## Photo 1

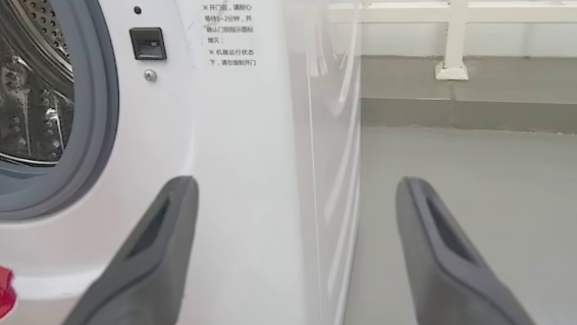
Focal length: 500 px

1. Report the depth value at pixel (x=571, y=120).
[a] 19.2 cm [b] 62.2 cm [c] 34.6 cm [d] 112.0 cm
d
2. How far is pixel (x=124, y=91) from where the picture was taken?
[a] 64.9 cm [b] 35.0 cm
b
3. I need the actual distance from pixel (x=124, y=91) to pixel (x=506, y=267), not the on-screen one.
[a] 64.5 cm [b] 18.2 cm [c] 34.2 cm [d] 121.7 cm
a
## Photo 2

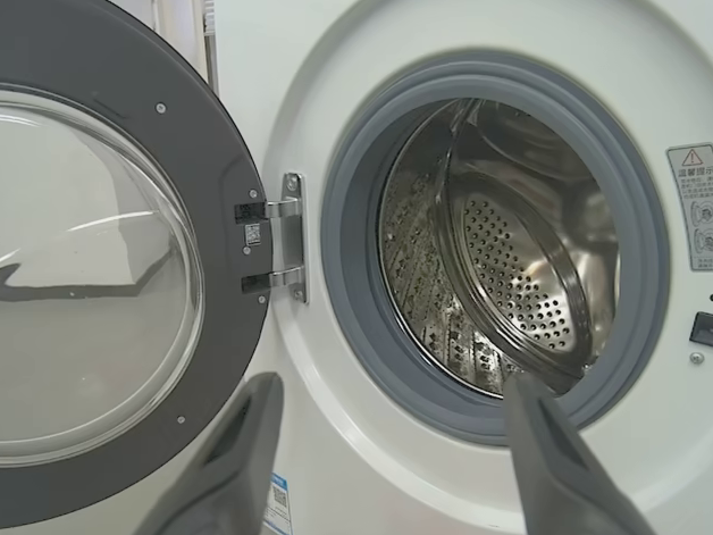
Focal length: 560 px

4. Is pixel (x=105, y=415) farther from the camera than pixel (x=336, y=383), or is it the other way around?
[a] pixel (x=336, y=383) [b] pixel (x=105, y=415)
a
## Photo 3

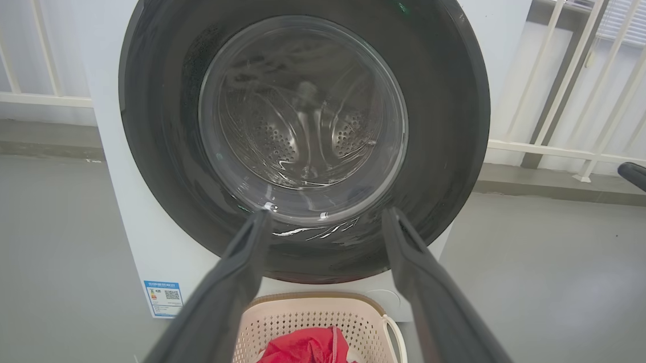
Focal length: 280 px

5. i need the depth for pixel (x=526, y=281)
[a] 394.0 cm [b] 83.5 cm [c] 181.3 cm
b
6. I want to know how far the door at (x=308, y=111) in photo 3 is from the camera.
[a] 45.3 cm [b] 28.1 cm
a
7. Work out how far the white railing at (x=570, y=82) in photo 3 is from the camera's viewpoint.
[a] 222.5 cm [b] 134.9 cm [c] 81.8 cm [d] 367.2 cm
b
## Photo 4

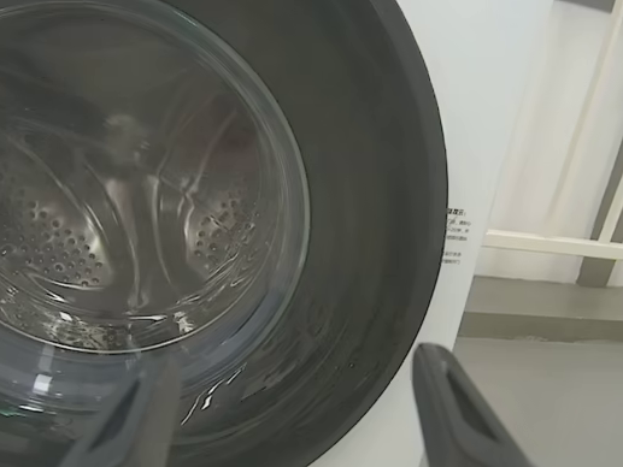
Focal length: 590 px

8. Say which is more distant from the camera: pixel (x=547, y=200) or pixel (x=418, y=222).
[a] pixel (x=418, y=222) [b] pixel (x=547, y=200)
b
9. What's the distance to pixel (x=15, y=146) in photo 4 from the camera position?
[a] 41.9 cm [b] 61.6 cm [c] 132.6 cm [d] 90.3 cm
a
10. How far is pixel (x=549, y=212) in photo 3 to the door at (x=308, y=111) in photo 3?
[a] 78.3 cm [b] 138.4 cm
b
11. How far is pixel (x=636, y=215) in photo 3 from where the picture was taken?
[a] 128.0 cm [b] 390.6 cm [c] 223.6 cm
a
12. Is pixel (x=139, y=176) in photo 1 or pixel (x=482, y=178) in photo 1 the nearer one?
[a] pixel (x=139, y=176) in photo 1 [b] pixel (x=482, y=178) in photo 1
a
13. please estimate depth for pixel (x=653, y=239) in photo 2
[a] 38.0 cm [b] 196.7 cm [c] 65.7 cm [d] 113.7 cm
a
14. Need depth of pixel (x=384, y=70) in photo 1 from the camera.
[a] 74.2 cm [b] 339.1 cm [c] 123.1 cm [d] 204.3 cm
c
